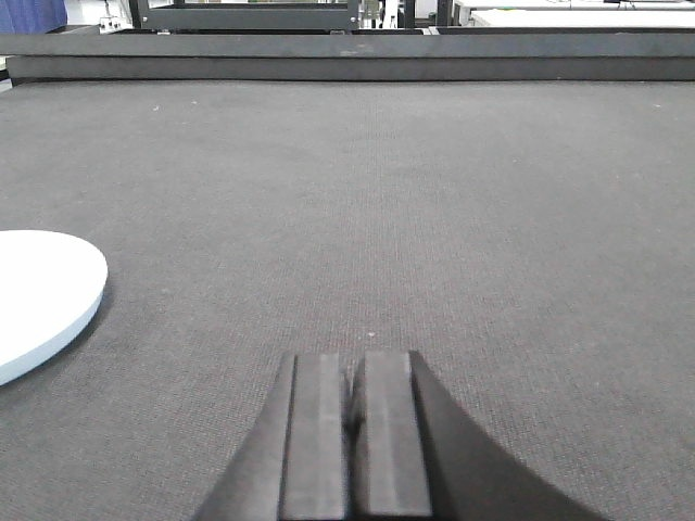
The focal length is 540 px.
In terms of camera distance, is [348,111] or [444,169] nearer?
[444,169]

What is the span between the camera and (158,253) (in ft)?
1.425

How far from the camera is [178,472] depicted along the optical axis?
25.2 cm

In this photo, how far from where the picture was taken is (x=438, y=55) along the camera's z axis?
92.1cm

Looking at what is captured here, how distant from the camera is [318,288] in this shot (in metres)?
0.384

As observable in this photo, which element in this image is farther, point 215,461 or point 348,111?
point 348,111

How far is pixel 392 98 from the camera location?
84.8cm

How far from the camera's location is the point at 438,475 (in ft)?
0.248

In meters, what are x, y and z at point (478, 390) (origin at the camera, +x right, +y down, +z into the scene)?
(0.072, 0.081, 0.295)

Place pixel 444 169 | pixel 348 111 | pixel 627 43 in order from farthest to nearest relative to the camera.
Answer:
pixel 627 43, pixel 348 111, pixel 444 169

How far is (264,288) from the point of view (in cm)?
38.6

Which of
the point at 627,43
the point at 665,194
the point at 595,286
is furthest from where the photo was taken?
the point at 627,43

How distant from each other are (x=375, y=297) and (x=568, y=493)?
0.551ft

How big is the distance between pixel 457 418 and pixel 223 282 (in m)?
0.322

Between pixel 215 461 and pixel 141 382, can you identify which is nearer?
pixel 215 461

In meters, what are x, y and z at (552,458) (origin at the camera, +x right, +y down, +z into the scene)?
(0.097, 0.102, 0.256)

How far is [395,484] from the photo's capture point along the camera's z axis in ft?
0.257

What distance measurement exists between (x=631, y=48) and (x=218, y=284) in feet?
2.696

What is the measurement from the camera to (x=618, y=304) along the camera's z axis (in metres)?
0.360

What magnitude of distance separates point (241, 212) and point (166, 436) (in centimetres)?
26.0

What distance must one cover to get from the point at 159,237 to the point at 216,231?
0.048m

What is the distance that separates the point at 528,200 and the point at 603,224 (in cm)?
7.1

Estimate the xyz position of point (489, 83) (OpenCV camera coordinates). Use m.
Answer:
(0.245, -0.275, 0.924)
